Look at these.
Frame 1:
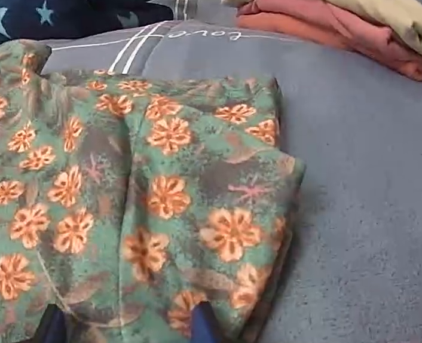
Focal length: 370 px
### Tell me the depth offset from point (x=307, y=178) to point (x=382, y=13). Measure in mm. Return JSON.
{"estimate_mm": 59}

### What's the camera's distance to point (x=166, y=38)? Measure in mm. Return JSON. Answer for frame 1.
{"estimate_mm": 299}

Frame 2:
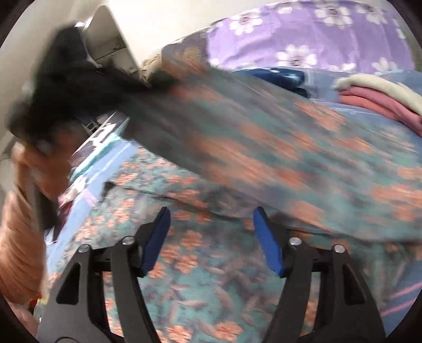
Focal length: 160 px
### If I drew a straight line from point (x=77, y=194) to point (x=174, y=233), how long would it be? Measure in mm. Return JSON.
{"estimate_mm": 504}

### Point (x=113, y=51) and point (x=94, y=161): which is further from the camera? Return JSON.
{"estimate": "point (x=113, y=51)"}

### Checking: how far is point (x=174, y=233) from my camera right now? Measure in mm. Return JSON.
{"estimate_mm": 157}

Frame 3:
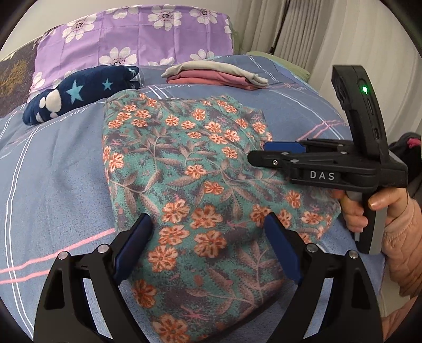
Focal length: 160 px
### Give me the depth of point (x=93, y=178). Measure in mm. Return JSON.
{"estimate_mm": 140}

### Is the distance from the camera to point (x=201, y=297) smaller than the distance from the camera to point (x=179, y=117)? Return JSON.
{"estimate": true}

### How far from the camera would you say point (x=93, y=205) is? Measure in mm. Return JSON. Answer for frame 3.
{"estimate_mm": 119}

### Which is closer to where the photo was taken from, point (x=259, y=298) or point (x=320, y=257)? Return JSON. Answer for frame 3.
{"estimate": "point (x=320, y=257)"}

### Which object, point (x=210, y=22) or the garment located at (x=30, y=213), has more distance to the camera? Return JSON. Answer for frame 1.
{"estimate": "point (x=210, y=22)"}

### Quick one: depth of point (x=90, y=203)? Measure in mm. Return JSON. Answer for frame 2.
{"estimate_mm": 328}

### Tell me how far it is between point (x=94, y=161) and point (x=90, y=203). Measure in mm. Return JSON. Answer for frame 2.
{"estimate_mm": 330}

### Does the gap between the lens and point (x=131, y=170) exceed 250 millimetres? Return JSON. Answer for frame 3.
{"estimate": false}

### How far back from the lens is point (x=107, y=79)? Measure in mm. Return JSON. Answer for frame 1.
{"estimate_mm": 207}

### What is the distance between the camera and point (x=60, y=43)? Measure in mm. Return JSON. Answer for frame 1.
{"estimate_mm": 322}

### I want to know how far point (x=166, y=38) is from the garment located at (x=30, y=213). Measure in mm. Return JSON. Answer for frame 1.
{"estimate_mm": 216}

